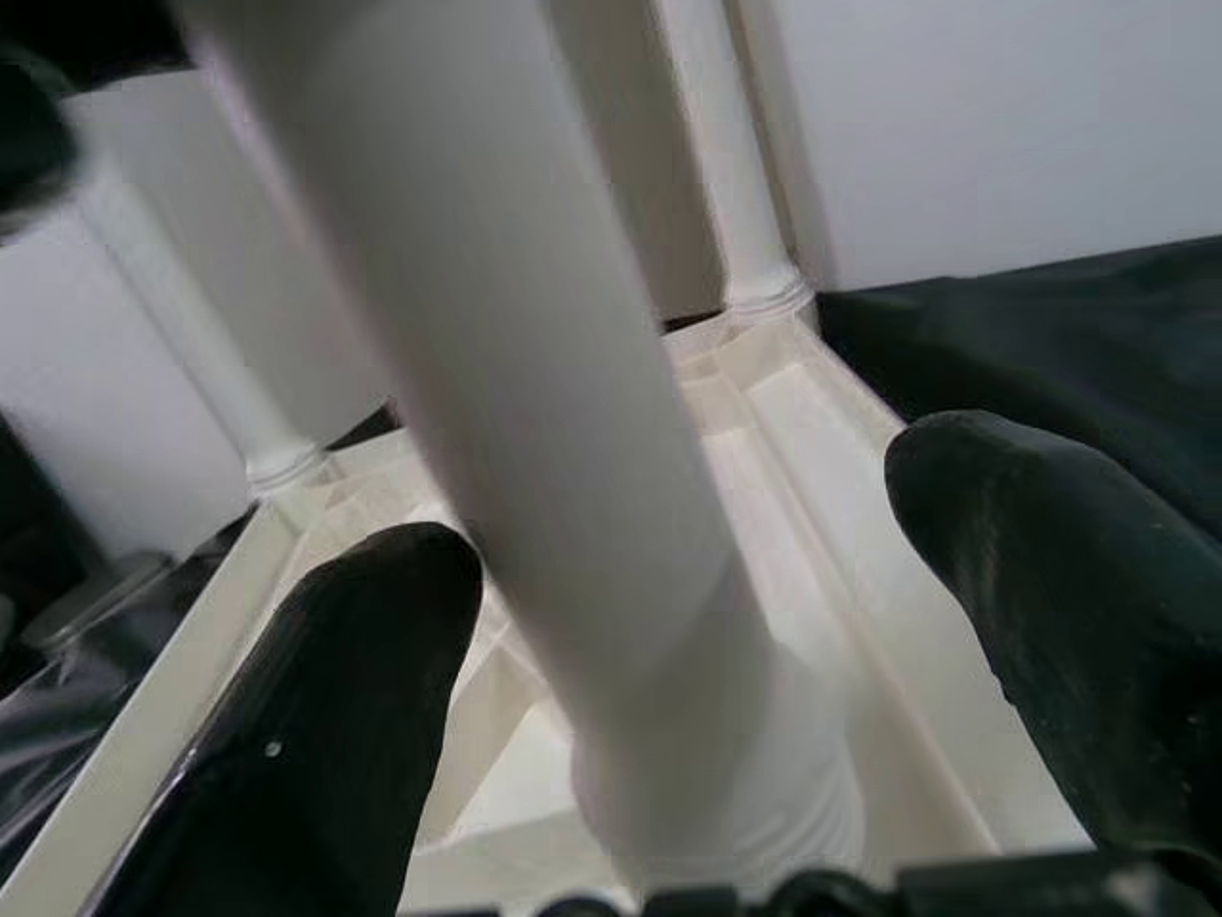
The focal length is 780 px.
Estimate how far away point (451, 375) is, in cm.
7.6
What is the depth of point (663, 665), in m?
0.090
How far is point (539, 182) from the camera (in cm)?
7.1
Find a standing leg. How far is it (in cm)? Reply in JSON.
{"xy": [573, 495], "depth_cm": 8.2}
